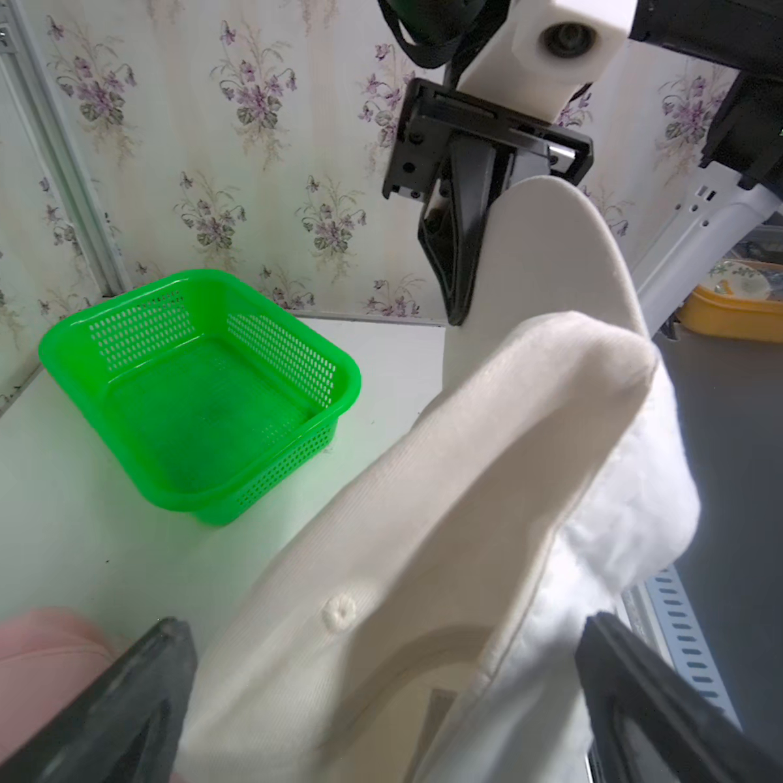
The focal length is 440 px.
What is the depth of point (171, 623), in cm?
8.9
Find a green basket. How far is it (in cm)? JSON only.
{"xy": [211, 389], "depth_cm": 63.7}
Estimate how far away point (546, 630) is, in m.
0.086
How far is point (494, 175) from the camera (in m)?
0.210
